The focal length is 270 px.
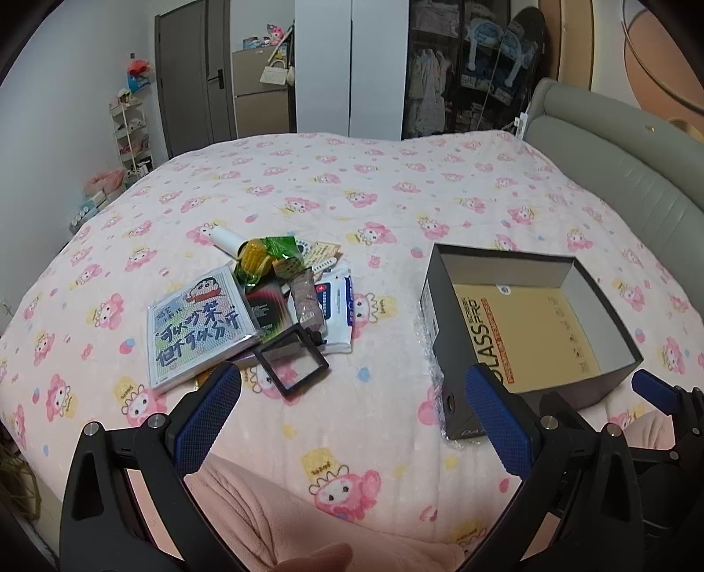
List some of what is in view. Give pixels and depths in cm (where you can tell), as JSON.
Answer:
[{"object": "glossy flat booklet", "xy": [198, 326], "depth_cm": 32.5}, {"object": "padded grey headboard", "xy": [616, 145]}, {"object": "white soft pack", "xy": [337, 308], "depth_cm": 38.3}, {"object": "square black-framed clear case", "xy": [293, 359]}, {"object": "yellow ridged clip", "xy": [254, 260], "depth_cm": 39.8}, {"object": "white tube", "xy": [225, 240], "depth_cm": 48.1}]

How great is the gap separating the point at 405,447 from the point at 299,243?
39.6 cm

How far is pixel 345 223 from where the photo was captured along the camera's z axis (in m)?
0.565

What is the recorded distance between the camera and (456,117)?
164.0 centimetres

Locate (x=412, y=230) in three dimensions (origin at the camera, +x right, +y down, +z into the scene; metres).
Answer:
(0.132, -0.120, 0.558)

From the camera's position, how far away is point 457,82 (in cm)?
143.9

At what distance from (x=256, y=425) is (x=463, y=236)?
0.534 meters

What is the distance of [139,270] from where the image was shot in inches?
16.77

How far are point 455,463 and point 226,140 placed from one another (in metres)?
2.800

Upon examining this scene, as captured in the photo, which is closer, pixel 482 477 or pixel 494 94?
pixel 482 477

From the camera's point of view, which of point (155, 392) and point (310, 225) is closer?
point (155, 392)

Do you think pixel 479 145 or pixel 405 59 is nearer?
pixel 479 145

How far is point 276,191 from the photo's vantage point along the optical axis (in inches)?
26.09

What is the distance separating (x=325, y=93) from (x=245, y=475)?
2034 mm

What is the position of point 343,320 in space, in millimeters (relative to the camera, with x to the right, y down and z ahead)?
(-9, 46, 366)

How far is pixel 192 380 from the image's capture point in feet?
0.948

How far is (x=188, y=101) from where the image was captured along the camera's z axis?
5.900 ft

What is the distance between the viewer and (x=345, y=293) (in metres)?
0.403
